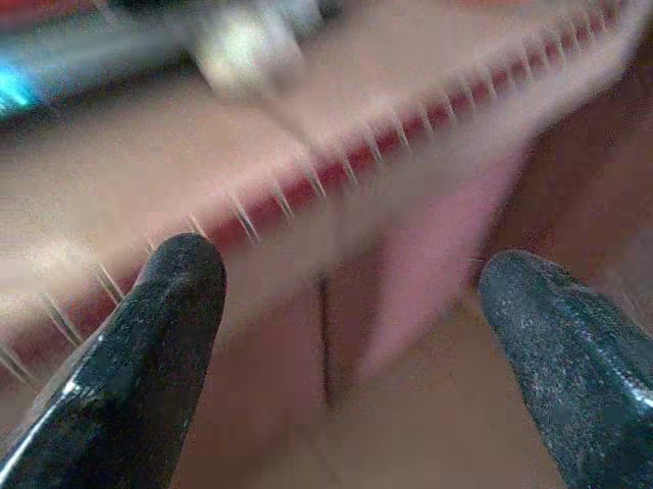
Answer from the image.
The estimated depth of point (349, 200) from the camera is 212 millimetres.
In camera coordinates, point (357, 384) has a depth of 830 millimetres.
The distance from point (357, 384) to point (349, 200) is 691 millimetres.
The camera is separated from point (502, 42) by 272 millimetres.
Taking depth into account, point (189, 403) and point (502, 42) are 291 millimetres apart.
